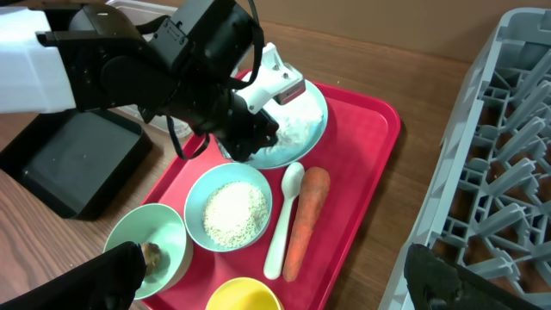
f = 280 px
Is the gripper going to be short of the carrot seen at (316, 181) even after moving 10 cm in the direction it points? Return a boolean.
True

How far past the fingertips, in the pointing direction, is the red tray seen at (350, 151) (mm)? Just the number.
302

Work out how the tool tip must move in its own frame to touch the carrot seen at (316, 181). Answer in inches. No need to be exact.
right 2, then down 4, then forward 9

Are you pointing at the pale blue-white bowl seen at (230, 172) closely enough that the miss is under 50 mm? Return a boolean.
False

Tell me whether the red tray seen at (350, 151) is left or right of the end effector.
right

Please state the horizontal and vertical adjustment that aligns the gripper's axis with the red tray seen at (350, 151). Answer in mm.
right 112, then down 95

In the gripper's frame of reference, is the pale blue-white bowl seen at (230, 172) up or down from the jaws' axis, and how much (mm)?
down 116

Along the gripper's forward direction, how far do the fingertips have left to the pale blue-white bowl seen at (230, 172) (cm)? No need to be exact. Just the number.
28

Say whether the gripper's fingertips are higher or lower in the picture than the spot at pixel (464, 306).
Higher

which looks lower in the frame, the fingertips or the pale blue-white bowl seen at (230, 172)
The fingertips

